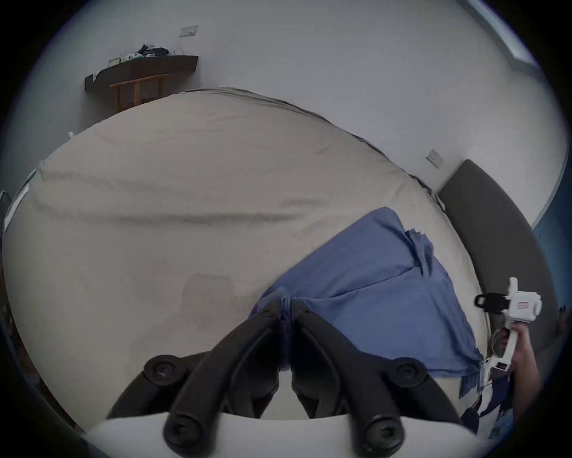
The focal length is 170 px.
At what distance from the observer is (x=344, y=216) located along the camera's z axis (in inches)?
12.59

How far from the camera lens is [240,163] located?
312 millimetres

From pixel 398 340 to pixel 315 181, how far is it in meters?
0.346

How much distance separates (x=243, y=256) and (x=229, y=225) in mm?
48

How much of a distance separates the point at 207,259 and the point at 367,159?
80.7cm

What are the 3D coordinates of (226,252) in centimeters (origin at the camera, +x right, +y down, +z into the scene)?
(-6.9, 2.6, 18.8)

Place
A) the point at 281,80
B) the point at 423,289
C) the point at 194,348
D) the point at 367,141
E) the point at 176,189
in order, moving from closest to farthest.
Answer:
the point at 194,348 → the point at 176,189 → the point at 423,289 → the point at 281,80 → the point at 367,141

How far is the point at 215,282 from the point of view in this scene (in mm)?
161

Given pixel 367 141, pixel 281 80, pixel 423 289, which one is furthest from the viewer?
pixel 367 141

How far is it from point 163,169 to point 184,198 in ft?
0.302

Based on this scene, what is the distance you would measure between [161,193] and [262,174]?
182 mm

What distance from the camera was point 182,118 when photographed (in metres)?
0.379

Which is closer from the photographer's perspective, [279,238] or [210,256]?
[210,256]

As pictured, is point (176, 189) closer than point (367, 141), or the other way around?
point (176, 189)

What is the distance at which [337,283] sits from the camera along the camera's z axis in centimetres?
21.4

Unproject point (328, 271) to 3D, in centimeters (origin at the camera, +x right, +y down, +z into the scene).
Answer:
(5.7, 5.7, 22.1)

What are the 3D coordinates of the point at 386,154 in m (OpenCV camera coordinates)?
(0.752, -0.566, 1.050)

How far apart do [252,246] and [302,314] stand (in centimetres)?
13.3

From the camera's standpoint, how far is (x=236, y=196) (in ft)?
0.817

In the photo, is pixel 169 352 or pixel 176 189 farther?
pixel 176 189

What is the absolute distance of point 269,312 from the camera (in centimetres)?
9.0

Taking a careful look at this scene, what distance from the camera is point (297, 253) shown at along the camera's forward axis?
0.224 metres

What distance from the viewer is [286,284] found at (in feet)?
0.619
